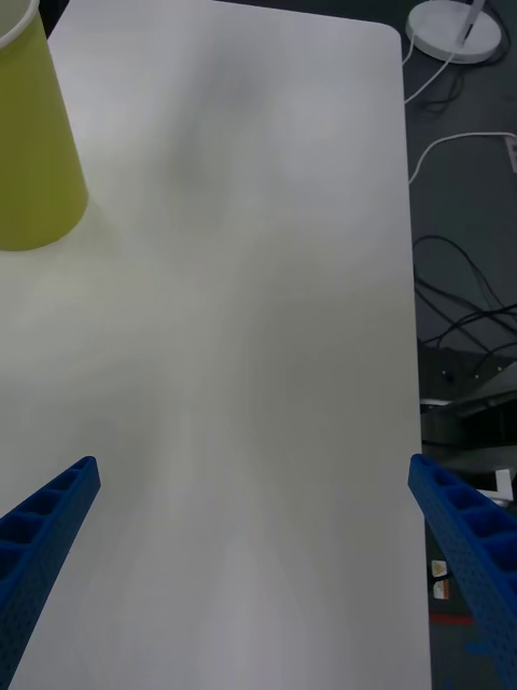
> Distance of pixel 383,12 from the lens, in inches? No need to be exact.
That's 88 inches.
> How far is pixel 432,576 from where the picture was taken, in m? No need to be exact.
That's 0.88 meters.
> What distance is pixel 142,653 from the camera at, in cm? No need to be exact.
I'd say 36 centimeters.
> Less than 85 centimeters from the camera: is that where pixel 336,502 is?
yes
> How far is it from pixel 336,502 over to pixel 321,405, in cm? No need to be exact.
Estimated: 10 centimeters.
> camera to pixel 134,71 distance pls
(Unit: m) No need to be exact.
Somewhere near 0.69 meters.
